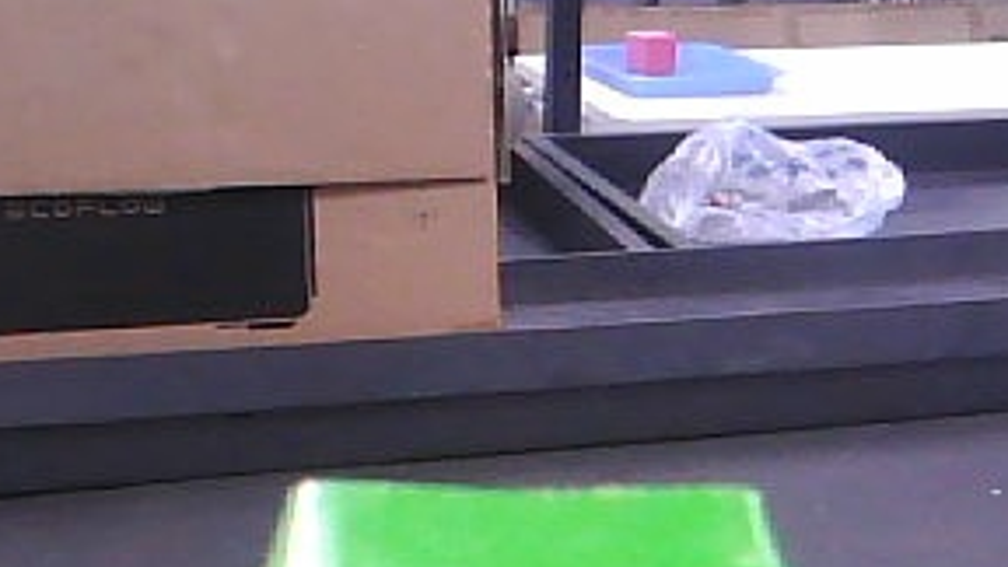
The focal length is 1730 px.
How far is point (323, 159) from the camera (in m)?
0.93
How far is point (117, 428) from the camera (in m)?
0.93
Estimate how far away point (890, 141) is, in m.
2.01
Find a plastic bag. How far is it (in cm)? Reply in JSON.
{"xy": [729, 183], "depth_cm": 174.5}
